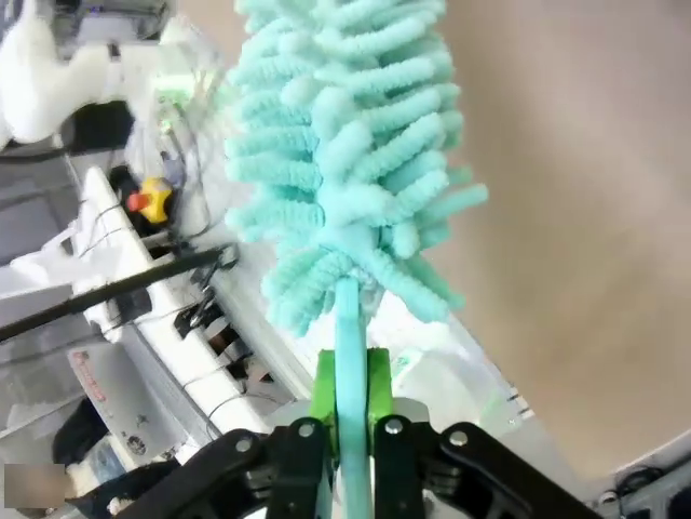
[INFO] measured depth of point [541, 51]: 10.9 inches.
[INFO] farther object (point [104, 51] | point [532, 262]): Point [104, 51].
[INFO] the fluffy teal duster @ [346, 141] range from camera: 4.1 inches.
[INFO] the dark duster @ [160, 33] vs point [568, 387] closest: Dark duster not visible.
